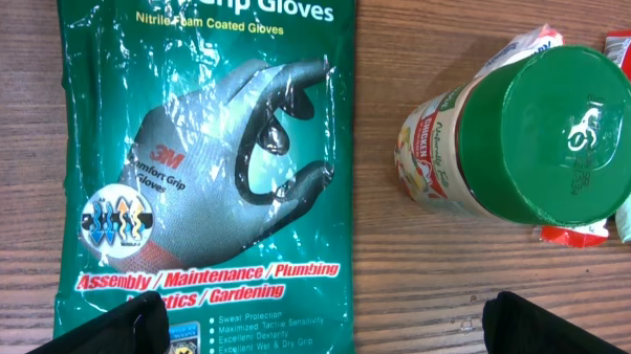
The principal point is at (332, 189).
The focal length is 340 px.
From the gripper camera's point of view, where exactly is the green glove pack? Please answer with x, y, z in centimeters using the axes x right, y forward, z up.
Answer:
[-5.6, 15.5, 4.9]
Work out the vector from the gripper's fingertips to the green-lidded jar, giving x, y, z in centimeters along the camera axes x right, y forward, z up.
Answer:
[6.9, 2.2, 5.1]
